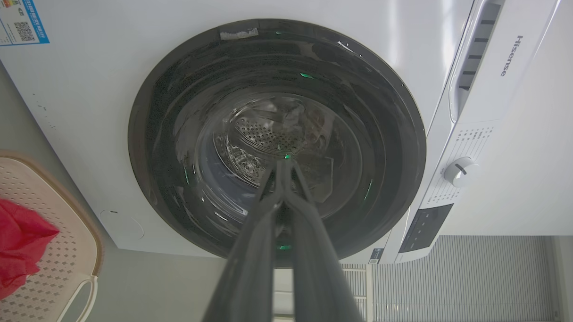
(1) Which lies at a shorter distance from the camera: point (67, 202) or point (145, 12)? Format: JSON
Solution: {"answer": "point (145, 12)"}
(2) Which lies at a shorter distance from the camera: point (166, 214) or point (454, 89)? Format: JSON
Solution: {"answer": "point (454, 89)"}
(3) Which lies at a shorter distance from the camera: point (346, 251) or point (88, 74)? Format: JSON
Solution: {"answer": "point (88, 74)"}
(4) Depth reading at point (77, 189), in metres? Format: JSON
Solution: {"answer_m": 0.508}
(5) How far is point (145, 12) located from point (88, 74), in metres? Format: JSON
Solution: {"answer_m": 0.151}
